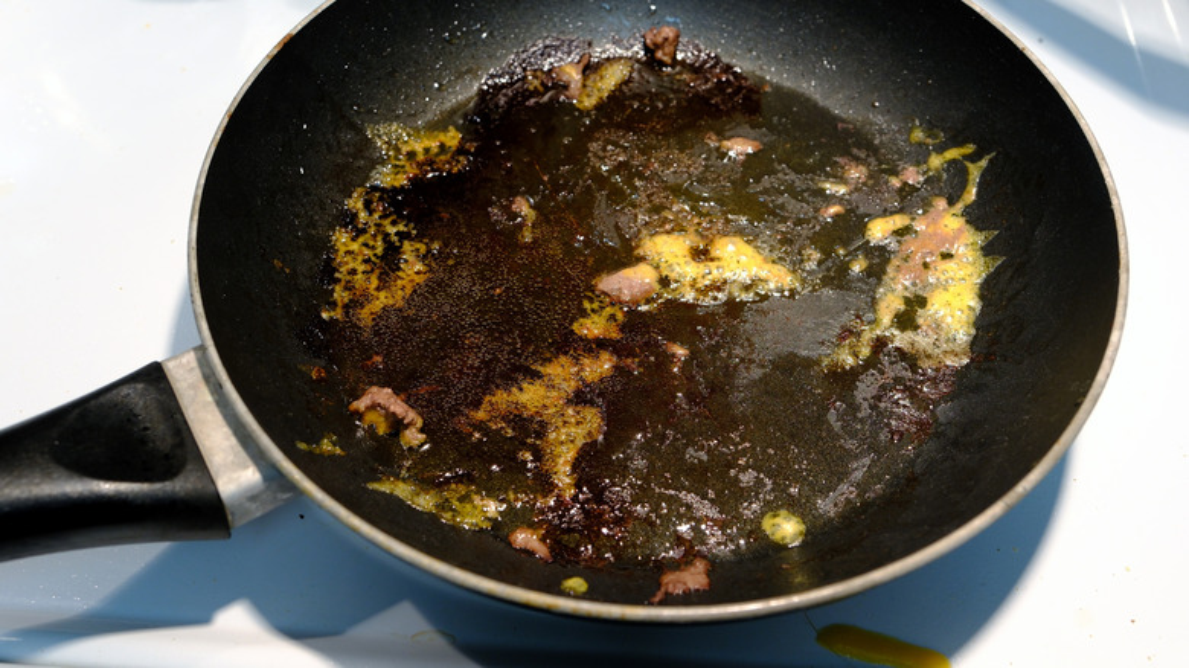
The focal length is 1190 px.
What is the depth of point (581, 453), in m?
0.305
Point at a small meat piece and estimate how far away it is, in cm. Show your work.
Location: (389, 415)
Edge pixels: (360, 397), (424, 436)
Apparent span = √((424 − 360)² + (436 − 397)²) = 75 px
Real span ≈ 1.9 cm
Depth = focal length × real span ÷ apparent span = 1190 × 1.9 ÷ 75 = 30.1 cm
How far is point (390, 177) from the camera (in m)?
0.357
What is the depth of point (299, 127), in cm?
34.6
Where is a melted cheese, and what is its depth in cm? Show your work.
Location: (927, 279)
Edge pixels: (903, 348), (973, 148)
Apparent span = √((973 − 903)² + (348 − 148)²) = 212 px
Real span ≈ 6.0 cm
Depth = focal length × real span ÷ apparent span = 1190 × 6.0 ÷ 212 = 33.7 cm
